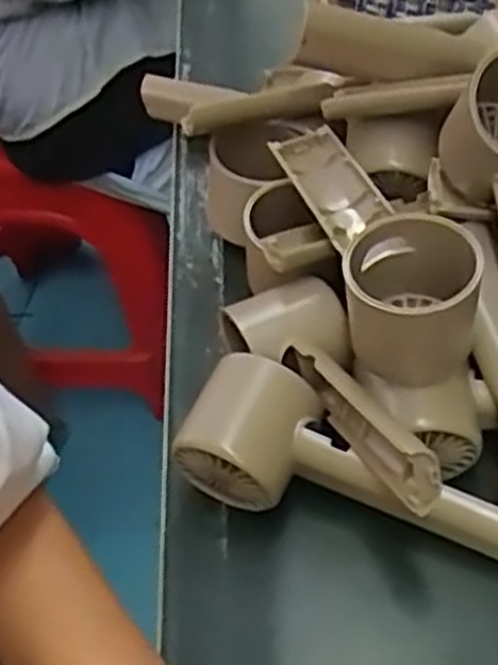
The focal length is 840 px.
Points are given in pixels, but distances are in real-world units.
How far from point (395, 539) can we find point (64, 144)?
750 millimetres

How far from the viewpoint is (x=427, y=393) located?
1.193 feet

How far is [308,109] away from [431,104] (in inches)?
2.93

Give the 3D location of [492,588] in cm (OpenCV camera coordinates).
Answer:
(10.7, 11.3, 35.9)

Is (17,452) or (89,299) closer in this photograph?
(17,452)

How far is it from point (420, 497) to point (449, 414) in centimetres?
5.0

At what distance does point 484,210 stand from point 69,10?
0.643m

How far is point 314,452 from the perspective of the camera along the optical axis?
37.4 centimetres

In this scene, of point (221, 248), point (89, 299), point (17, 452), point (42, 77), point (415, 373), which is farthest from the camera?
point (89, 299)

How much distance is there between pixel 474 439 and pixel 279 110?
0.757 ft

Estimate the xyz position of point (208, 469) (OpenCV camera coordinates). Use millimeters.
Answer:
(-18, 62, 382)

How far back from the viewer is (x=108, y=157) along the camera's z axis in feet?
3.244

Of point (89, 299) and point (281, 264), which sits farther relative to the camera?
point (89, 299)

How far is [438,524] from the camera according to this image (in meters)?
0.363

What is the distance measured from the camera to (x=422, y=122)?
45.4 centimetres

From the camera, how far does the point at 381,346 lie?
382mm

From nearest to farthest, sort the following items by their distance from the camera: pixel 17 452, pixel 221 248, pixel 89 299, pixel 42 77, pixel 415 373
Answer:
pixel 17 452 < pixel 415 373 < pixel 221 248 < pixel 42 77 < pixel 89 299

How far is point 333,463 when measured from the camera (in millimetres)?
371

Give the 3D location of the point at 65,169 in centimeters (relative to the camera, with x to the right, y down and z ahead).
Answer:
(-21.5, -19.2, 102.1)

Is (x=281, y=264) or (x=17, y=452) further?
(x=281, y=264)

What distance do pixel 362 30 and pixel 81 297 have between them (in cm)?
110.8

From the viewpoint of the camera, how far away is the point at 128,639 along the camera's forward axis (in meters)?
0.321

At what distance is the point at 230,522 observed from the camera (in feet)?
1.308
